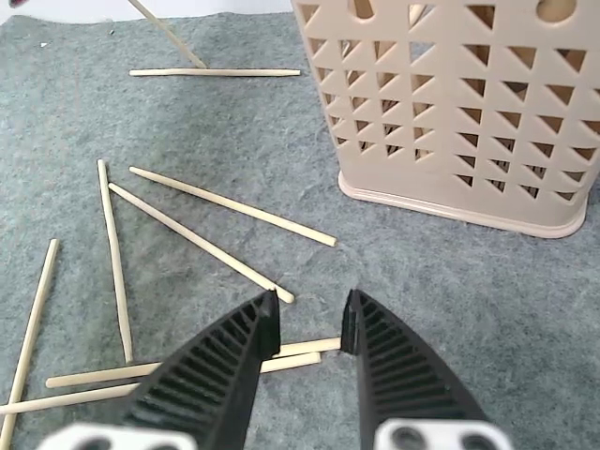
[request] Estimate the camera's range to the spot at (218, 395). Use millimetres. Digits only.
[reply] 88
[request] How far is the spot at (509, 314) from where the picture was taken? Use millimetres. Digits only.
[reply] 217
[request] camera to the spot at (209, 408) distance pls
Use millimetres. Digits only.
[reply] 83
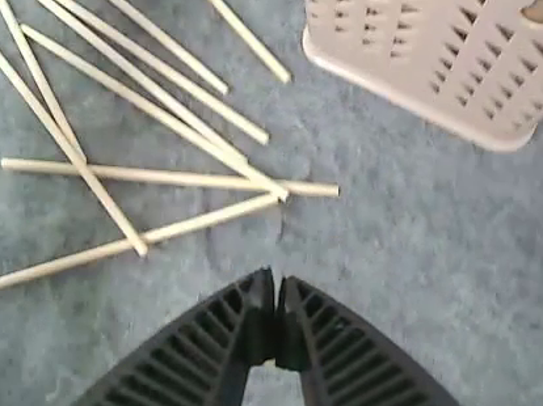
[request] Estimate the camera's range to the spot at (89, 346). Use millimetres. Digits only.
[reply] 331
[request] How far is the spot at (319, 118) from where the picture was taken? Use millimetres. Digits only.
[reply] 351
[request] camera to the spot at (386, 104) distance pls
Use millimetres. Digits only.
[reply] 347
